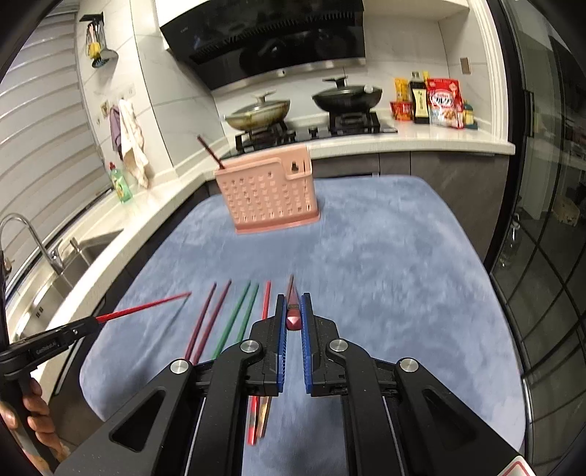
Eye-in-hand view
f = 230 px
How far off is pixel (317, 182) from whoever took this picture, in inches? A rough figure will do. 24
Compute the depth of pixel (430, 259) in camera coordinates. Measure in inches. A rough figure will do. 12
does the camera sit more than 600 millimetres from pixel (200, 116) yes
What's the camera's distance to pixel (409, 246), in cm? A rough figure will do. 34
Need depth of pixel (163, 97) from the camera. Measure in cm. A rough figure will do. 71
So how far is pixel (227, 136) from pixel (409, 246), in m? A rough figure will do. 1.32
